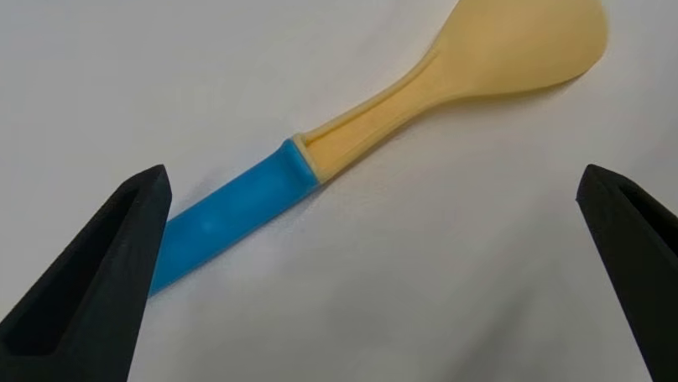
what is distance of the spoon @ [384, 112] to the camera 15.5 cm
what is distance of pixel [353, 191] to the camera 16.1 cm
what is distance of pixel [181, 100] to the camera 16.4 cm
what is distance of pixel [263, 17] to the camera 16.8 cm
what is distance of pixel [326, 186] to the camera 16.2 cm
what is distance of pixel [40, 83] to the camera 16.4 cm
